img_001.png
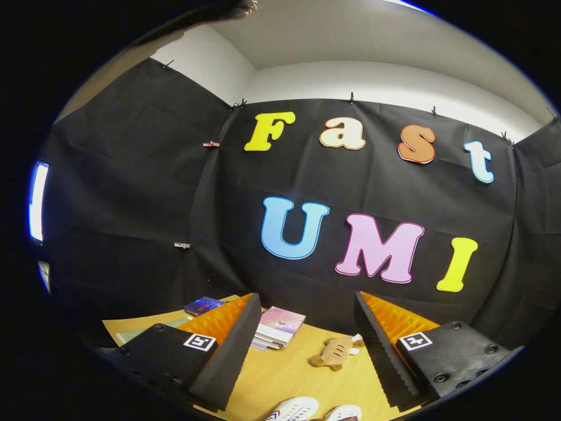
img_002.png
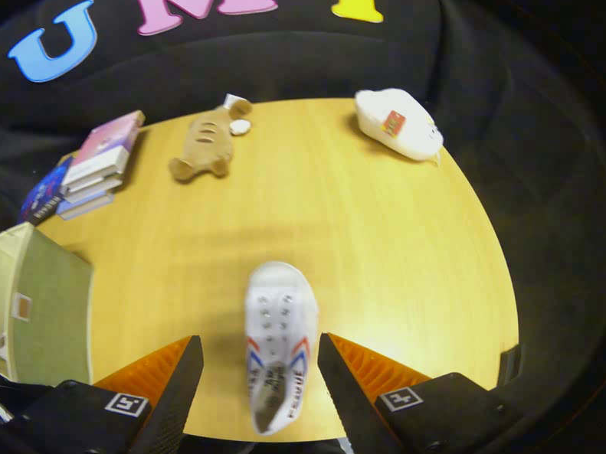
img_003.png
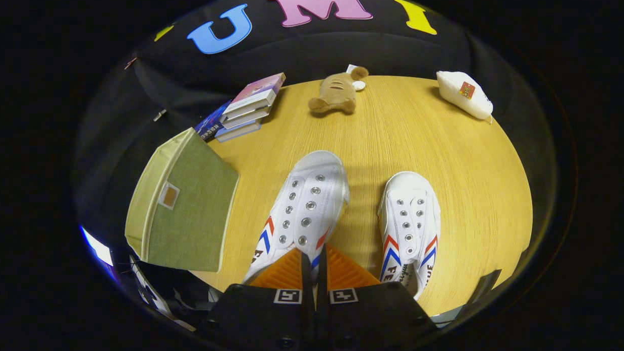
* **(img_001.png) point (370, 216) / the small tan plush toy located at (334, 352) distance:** 0.656 metres
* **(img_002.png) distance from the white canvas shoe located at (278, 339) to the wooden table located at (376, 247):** 0.207 metres
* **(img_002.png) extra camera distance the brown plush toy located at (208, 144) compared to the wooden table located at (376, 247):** 0.063 metres
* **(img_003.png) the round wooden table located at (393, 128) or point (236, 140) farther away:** Point (236, 140)
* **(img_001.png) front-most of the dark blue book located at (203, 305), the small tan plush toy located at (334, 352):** The small tan plush toy
